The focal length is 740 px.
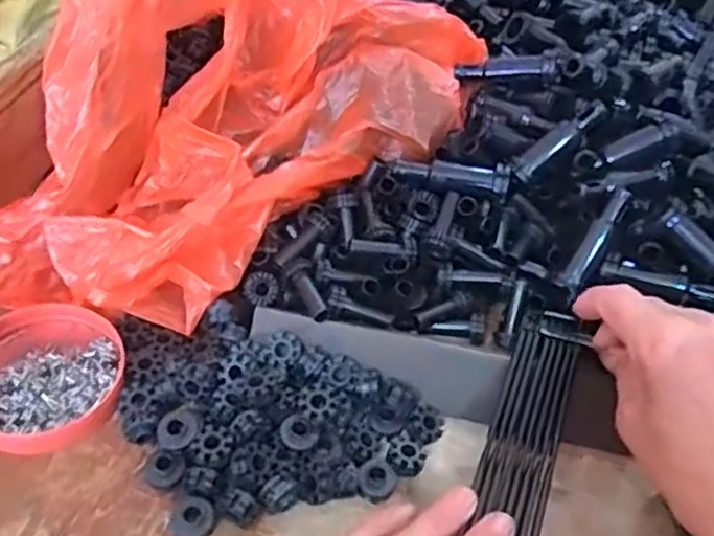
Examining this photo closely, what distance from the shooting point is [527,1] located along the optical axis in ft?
1.991

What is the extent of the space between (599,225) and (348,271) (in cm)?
14.5

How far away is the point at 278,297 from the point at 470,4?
1.029ft

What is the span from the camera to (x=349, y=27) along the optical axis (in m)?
0.474

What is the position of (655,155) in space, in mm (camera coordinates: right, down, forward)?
(181, -68, 452)

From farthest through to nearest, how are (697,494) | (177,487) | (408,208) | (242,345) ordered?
(408,208), (242,345), (177,487), (697,494)

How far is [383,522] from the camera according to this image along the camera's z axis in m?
0.340

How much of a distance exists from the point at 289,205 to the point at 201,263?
6.7 cm

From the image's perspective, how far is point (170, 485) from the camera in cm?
34.6

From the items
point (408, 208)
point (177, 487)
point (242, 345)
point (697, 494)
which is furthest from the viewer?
point (408, 208)

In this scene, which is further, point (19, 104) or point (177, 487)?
point (19, 104)

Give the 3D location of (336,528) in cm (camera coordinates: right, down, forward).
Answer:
(-1.0, 12.1, 34.5)

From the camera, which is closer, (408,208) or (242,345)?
(242,345)

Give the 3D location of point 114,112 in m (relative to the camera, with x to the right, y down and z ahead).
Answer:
(-0.127, -0.081, 0.385)

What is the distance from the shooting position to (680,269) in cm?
43.0

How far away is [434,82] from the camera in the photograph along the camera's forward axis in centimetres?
47.0

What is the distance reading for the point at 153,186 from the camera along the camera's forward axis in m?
0.423

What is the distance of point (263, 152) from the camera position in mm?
442

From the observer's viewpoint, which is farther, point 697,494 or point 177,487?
point 177,487

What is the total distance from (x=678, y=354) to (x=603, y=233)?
12.5 centimetres

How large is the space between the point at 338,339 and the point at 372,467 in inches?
2.78

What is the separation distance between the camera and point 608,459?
38.4cm

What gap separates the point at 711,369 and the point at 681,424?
0.084 ft
